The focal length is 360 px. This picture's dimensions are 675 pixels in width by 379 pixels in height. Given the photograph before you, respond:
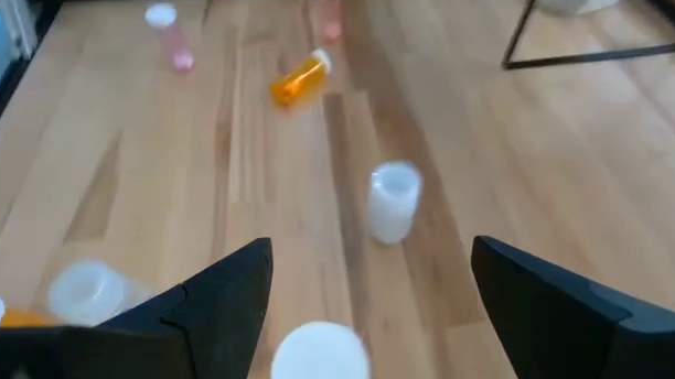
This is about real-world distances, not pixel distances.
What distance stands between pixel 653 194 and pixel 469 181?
0.478 feet

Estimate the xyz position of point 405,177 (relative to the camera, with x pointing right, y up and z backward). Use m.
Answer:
(0.042, 0.007, -0.221)

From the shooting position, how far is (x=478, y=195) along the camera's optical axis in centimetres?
28.5

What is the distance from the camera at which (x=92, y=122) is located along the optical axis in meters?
0.34

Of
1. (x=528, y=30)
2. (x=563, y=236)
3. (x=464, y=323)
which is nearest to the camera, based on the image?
(x=464, y=323)

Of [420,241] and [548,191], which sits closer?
[420,241]

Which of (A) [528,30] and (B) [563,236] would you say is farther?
(A) [528,30]

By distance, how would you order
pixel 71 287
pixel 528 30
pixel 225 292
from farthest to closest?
pixel 528 30
pixel 71 287
pixel 225 292

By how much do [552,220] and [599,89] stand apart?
17.0 centimetres

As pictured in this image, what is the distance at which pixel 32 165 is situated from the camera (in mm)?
312

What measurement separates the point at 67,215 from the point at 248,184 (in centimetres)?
14.3

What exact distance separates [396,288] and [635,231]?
18.8 centimetres

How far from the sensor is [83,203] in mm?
289

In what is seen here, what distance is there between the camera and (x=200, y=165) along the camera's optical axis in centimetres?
30.7

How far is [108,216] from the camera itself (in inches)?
11.10

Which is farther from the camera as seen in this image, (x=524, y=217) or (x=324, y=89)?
(x=324, y=89)

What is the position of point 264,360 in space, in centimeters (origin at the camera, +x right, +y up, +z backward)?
(-4.6, -10.7, -22.4)

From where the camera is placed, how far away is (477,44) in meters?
0.39

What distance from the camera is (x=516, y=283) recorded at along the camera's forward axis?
8.3 cm

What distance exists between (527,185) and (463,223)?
0.07m

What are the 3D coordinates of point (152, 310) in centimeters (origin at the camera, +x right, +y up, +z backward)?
(-3.3, -2.1, -6.3)

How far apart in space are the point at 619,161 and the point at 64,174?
1.552 ft

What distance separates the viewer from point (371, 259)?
0.26m
